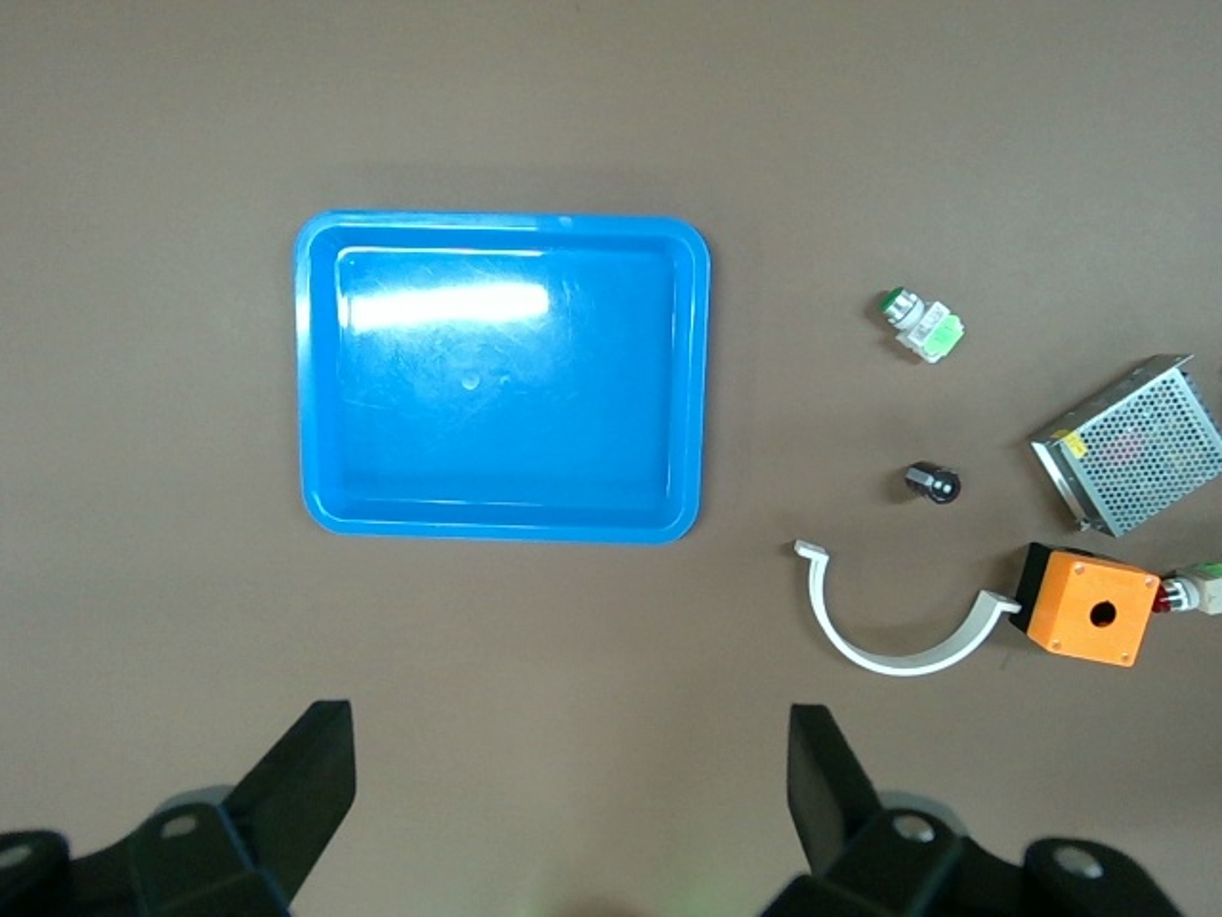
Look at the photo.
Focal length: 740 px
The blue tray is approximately 0.334 metres in width.
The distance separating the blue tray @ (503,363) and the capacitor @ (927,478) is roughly 0.362 metres.
